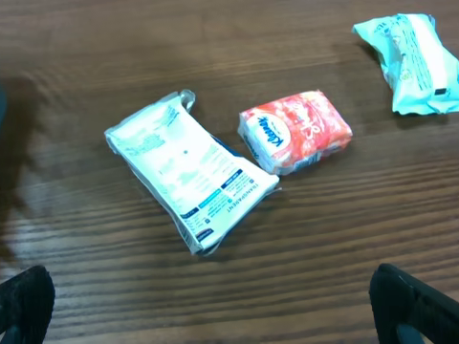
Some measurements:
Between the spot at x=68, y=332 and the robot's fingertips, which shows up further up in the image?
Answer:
the robot's fingertips
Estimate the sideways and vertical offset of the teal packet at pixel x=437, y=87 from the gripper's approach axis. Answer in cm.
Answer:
right 18.0 cm, then up 2.5 cm
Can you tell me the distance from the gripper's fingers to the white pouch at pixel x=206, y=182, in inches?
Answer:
4.8 in
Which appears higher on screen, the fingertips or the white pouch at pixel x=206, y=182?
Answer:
the white pouch at pixel x=206, y=182
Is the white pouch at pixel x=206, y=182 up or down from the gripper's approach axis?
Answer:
down
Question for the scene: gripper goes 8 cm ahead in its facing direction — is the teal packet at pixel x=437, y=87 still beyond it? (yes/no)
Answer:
yes
